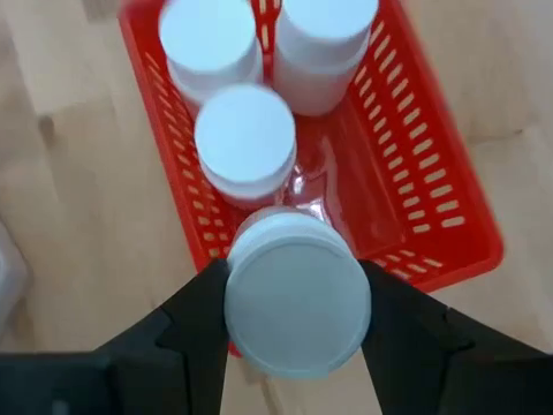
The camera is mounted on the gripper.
Input: Point 478,46 — depth, in cm? A rough figure will do.
Output: 22
Input: Point 5,66 is how far from the camera, in cm? A rough figure will do.
Output: 20
Input: Which one is less deep in the scene, point 389,338 or point 42,45?
Output: point 389,338
